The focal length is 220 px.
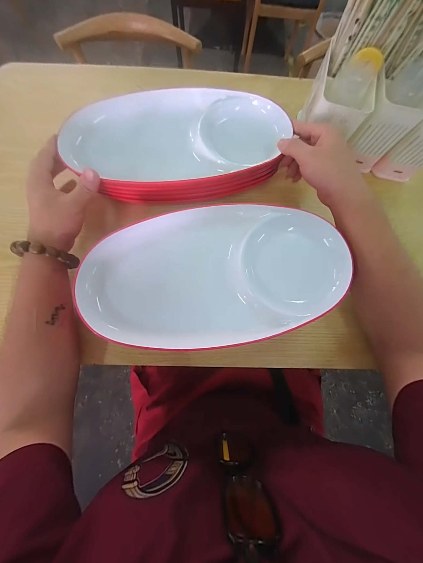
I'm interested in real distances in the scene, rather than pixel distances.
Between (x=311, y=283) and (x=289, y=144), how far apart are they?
0.20 metres

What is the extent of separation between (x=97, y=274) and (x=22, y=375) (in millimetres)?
152

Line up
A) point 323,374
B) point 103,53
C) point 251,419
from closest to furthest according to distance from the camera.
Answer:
1. point 251,419
2. point 323,374
3. point 103,53

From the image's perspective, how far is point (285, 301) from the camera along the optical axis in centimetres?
28.6

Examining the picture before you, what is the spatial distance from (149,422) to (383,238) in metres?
0.54

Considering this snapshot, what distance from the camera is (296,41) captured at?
141.0cm

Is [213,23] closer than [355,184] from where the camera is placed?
No

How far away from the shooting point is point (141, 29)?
1.845 feet

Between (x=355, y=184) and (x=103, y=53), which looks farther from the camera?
(x=103, y=53)

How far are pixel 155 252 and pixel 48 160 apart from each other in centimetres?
19.2

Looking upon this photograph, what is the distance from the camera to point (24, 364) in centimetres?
27.8

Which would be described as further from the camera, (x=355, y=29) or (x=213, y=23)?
(x=213, y=23)

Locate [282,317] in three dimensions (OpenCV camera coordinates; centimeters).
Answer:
(9.3, 4.6, 28.1)

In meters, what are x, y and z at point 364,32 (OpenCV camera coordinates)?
(0.209, -0.341, 0.278)

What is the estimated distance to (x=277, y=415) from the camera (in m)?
0.44

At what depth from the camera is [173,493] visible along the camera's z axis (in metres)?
0.22

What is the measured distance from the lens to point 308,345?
1.123 feet

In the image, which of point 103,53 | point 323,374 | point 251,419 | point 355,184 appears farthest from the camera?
point 103,53

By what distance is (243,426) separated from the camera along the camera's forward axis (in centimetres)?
43.1

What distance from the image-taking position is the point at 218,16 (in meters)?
1.36

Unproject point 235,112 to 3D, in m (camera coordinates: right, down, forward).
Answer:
(0.039, -0.265, 0.327)

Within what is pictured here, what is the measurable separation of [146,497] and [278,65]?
234.8 cm

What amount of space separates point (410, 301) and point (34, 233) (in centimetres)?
47.4
